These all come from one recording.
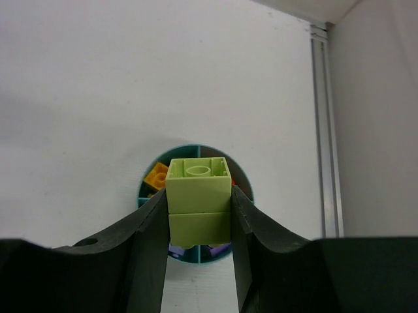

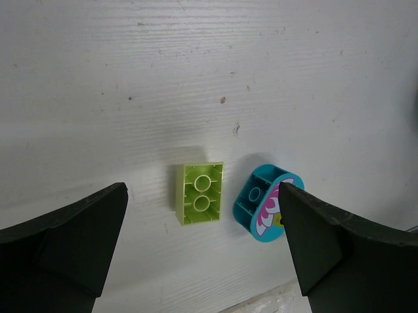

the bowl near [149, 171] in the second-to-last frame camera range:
31.1 cm
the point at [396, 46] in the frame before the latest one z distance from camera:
48.6 cm
